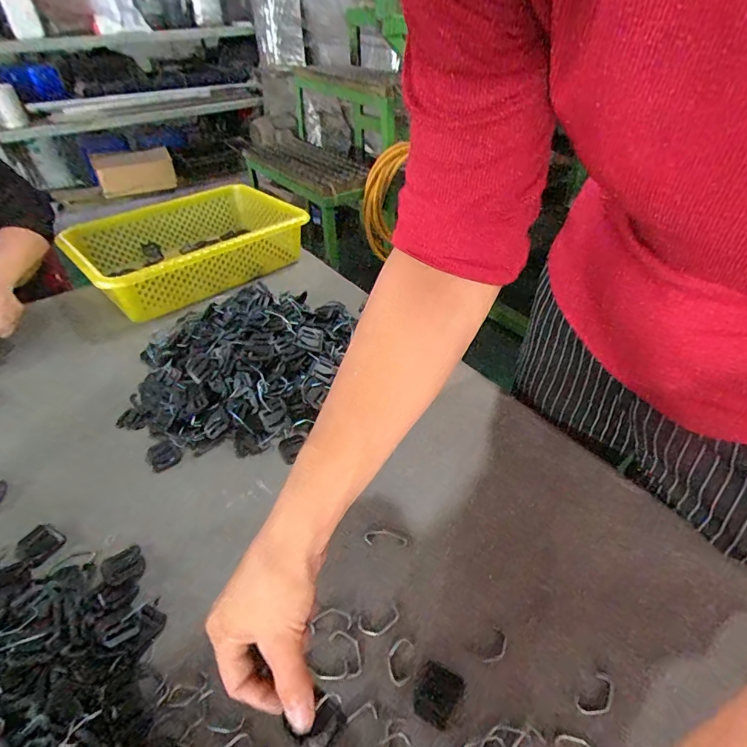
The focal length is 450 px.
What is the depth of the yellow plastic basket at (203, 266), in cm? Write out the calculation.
Edges: (86, 279), (308, 220)
Real size ≈ 40.3 cm
Size in pixels = sqrt((308 - 86)^2 + (279 - 220)^2) = 230 px
Depth = focal length * real size / size in pixels = 450 * 40.3 / 230 = 78.8 cm
